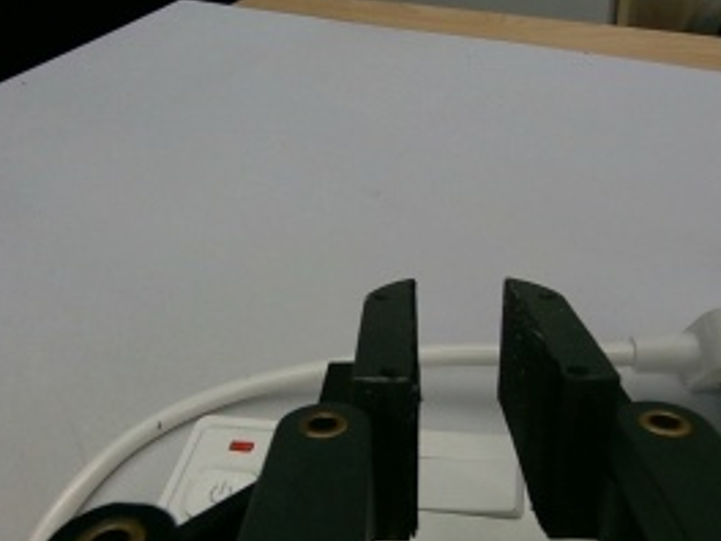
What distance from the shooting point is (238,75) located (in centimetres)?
42.2

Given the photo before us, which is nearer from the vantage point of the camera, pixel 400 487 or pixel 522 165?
pixel 400 487

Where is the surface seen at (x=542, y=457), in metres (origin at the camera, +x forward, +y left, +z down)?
(0.081, -0.026, 0.026)

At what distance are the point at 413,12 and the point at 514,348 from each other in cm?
46.8

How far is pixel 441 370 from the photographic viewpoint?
0.196 meters

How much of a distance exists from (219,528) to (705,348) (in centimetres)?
13.8

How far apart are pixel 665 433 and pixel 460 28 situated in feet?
1.485

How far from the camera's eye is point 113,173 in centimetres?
34.3

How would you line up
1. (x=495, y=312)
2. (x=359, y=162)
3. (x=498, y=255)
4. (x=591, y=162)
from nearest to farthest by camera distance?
(x=495, y=312) → (x=498, y=255) → (x=591, y=162) → (x=359, y=162)

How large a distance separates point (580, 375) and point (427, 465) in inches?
3.10

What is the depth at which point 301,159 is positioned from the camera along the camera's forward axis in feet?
1.046

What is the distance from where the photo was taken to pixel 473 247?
240mm

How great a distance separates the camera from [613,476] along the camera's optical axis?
0.070 meters

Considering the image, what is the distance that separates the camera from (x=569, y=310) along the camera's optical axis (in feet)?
0.293

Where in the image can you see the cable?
(214, 403)

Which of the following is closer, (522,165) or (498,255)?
(498,255)

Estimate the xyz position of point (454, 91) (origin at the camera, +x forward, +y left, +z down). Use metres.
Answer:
(0.348, -0.056, -0.105)

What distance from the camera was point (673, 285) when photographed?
0.669 feet
